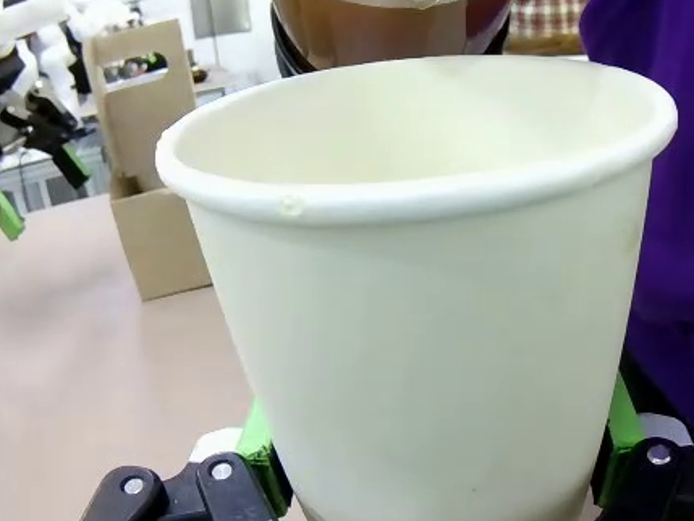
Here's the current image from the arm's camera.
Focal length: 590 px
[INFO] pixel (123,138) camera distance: 51.9 cm
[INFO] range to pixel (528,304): 6.8 cm
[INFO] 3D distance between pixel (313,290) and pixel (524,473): 4.6 cm
